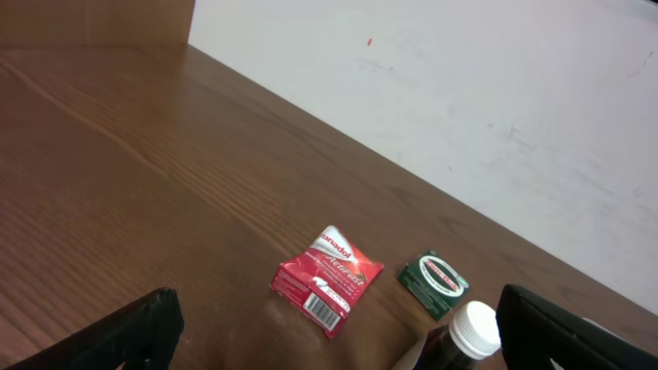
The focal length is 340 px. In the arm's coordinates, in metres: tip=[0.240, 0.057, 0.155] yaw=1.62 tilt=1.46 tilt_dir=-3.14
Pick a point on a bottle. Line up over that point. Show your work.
Bottle: pixel (455, 344)
Spot straight below the gripper: below the picture
Offset right in the picture ≈ 0.119 m
Offset up in the picture ≈ 0.059 m
Picture right, in the arm's axes = (cos(yaw), sin(yaw)) = (cos(1.62), sin(1.62)) = (-0.049, 0.999)
Picture up, in the arm's axes = (-sin(yaw), cos(yaw)) = (-0.999, -0.049)
Move = offset right × picture right + offset up × picture up = 0.119 × (-0.049, 0.999) + 0.059 × (-0.999, -0.049) = (-0.065, 0.116) m
Goal = tip + move = (0.240, 0.057) + (-0.065, 0.116) = (0.175, 0.173) m
Distance to move = √((-0.065)² + 0.116²) = 0.133 m
Lined up to begin with (within 0.02 m)? 0.133 ≥ 0.02, so no
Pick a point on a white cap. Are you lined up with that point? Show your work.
White cap: pixel (474, 327)
Spot straight below the gripper: below the picture
Offset right in the picture ≈ 0.121 m
Offset up in the picture ≈ 0.062 m
Picture right, in the arm's axes = (cos(yaw), sin(yaw)) = (cos(1.62), sin(1.62)) = (-0.049, 0.999)
Picture up, in the arm's axes = (-sin(yaw), cos(yaw)) = (-0.999, -0.049)
Move = offset right × picture right + offset up × picture up = 0.121 × (-0.049, 0.999) + 0.062 × (-0.999, -0.049) = (-0.068, 0.118) m
Goal = tip + move = (0.240, 0.057) + (-0.068, 0.118) = (0.172, 0.175) m
Distance to move = √((-0.068)² + 0.118²) = 0.136 m
Lined up (within 0.02 m)? 0.136 ≥ 0.02, so no
